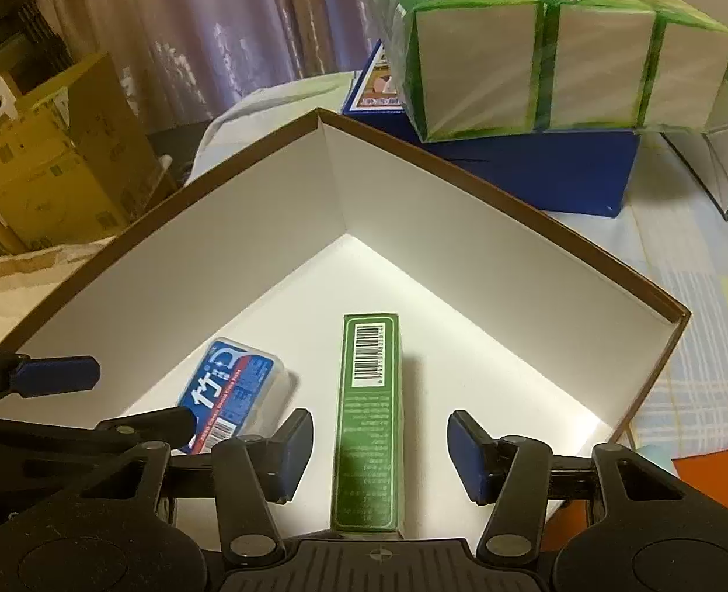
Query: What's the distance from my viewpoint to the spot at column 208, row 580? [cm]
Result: I'd estimate 4.8 centimetres.
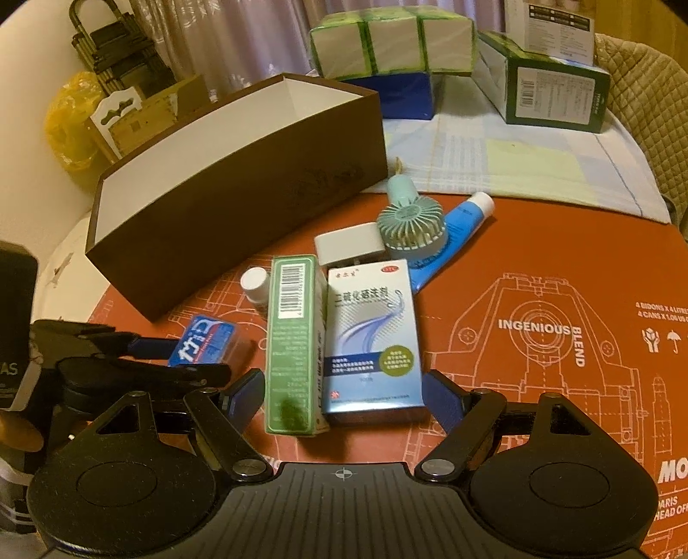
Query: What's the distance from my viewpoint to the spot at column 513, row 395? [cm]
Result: I'd estimate 20.6 centimetres.
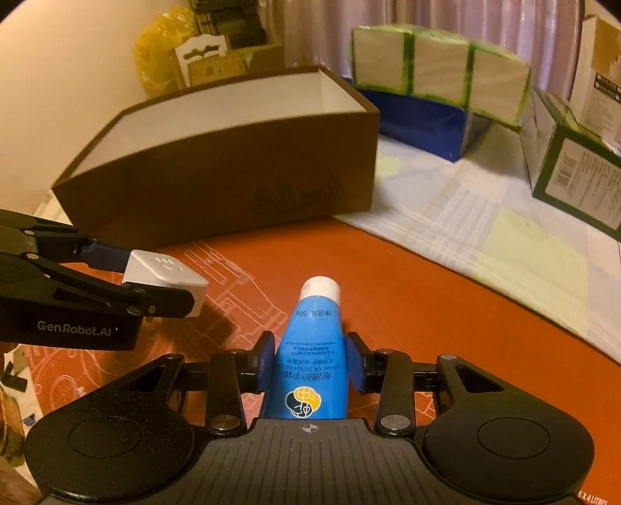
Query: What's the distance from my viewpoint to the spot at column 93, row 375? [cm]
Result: I'd estimate 19.8 centimetres.
